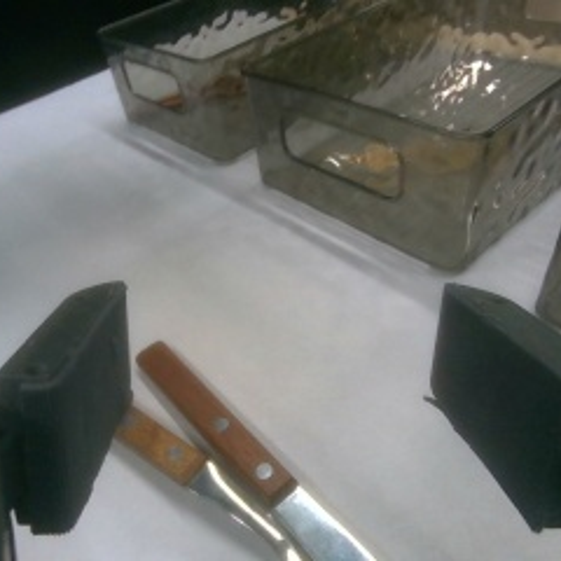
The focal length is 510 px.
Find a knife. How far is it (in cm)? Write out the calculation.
Position in the image: (295, 510)
Endpoints: (237, 475), (265, 447)
Span in the image = sqrt((265 - 237)^2 + (475 - 447)^2) = 40 px
Actual span ≈ 1.4 cm
Depth = focal length * actual span / span in the image = 510 * 1.4 / 40 = 17.9 cm
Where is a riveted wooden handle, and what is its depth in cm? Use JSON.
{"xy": [251, 461], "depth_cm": 18.2}
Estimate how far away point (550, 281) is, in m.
0.207
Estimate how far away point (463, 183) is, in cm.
21.8
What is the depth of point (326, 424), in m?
0.206
